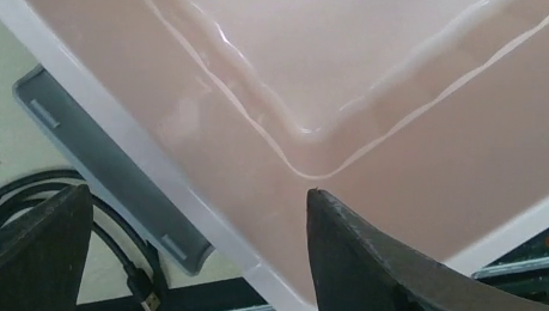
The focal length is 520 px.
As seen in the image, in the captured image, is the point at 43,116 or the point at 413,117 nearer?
the point at 43,116

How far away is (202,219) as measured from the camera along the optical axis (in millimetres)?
186

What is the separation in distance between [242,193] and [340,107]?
13.2cm

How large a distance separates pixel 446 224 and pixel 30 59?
25.3cm

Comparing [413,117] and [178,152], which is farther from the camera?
[413,117]

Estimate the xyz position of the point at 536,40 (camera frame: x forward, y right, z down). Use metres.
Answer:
(0.310, 0.151, -0.068)

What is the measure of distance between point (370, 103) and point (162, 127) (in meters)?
0.17

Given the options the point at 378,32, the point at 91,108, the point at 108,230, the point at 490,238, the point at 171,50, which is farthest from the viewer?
the point at 108,230

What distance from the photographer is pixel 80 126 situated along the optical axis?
0.622 feet

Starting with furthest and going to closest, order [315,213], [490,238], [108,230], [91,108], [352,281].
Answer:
[108,230] → [490,238] → [91,108] → [315,213] → [352,281]

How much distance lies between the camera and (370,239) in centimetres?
10.4

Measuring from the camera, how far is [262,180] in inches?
9.51

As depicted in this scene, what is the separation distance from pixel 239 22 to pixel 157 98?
4.87 inches

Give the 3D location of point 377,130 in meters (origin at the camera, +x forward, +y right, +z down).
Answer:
(0.331, 0.063, -0.016)

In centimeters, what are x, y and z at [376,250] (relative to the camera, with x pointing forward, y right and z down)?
(9.8, 1.8, 1.7)

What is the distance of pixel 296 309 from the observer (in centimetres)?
20.1

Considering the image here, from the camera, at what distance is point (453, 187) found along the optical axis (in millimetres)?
222

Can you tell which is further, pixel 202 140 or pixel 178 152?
pixel 202 140

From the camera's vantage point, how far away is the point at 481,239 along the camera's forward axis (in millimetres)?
194

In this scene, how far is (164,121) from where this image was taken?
0.623 ft

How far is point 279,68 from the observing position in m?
0.31

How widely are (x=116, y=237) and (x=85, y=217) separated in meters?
0.22

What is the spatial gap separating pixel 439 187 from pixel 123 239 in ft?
0.71
